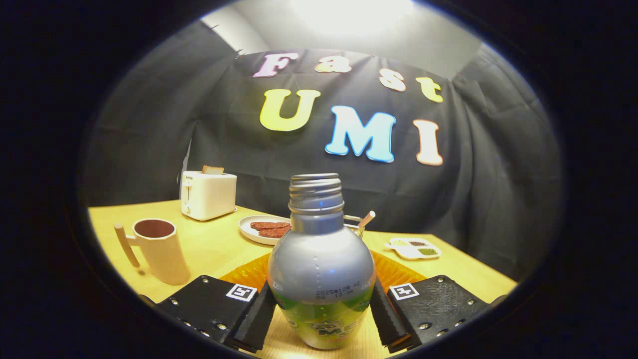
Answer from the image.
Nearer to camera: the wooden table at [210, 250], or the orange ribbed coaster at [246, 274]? The orange ribbed coaster.
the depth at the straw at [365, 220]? 0.344 m.
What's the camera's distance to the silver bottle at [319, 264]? 0.071 m.
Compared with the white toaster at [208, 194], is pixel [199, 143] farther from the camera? Yes.
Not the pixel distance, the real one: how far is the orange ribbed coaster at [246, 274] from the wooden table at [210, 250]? 0.293 m.
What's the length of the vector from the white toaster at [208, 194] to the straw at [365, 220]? 0.472 m.
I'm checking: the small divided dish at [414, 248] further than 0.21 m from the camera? Yes.
